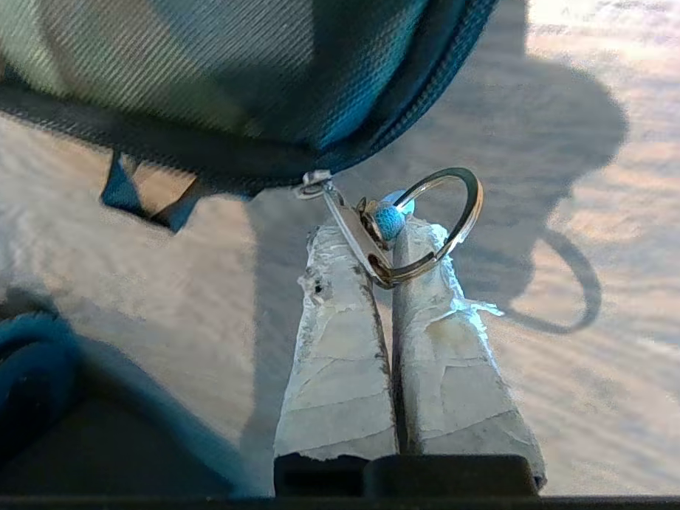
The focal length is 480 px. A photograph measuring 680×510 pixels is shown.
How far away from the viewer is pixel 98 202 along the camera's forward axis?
14.91 inches

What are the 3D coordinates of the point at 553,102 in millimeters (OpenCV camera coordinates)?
(109, -77, 243)

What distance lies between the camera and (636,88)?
230mm

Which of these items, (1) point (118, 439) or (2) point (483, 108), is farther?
(1) point (118, 439)

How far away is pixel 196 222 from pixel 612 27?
284 millimetres

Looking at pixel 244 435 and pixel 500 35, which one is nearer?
pixel 500 35

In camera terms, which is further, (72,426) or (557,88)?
(72,426)

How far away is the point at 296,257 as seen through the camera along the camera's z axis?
1.140 ft

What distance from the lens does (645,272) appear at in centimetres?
27.8

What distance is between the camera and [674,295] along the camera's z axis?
28.0cm

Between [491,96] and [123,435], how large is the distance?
1.478 feet

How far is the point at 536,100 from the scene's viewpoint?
9.66 inches

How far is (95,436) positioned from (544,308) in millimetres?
419

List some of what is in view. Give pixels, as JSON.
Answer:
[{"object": "silver ring", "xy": [435, 225]}]

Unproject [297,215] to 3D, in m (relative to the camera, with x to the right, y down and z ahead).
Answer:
(-0.029, -0.027, 0.327)

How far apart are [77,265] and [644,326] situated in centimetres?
44.9

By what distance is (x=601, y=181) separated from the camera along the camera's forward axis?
0.257 m

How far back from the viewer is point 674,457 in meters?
0.346
